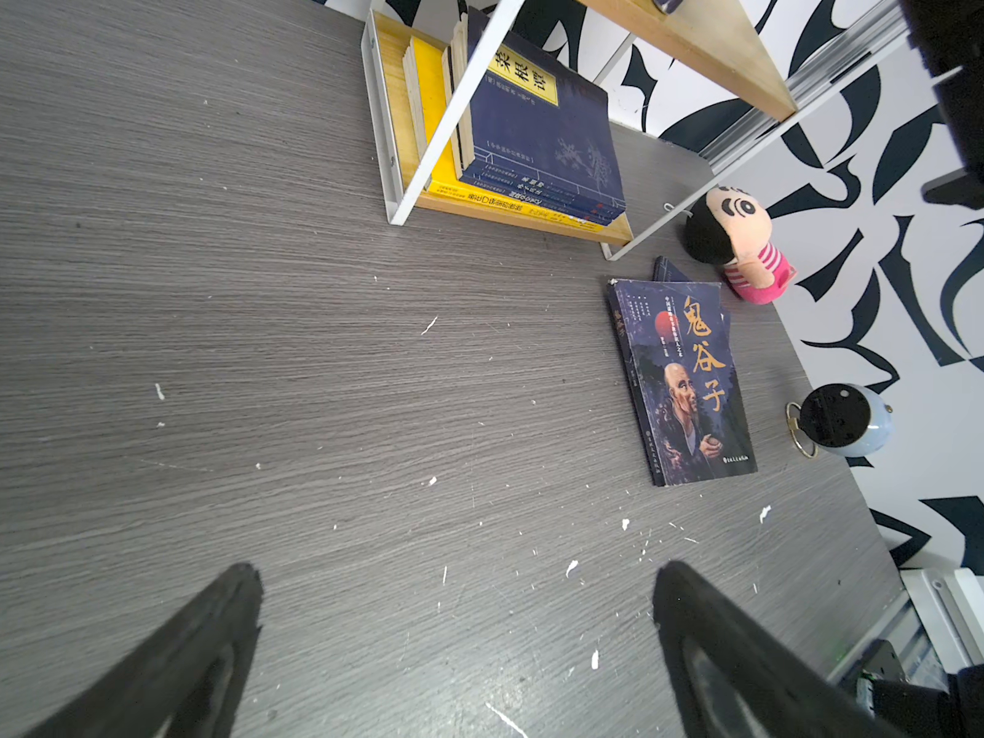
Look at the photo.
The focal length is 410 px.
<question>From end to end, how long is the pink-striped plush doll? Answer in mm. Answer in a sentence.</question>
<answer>The estimated length of the pink-striped plush doll is 174 mm.</answer>
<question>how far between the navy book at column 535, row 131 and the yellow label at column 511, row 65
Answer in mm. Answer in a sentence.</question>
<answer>The direct distance between the navy book at column 535, row 131 and the yellow label at column 511, row 65 works out to 59 mm.</answer>
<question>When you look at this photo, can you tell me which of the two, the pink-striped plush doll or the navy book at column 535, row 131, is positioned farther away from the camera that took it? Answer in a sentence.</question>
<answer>Of the two, the pink-striped plush doll and the navy book at column 535, row 131, the farther is the pink-striped plush doll.</answer>
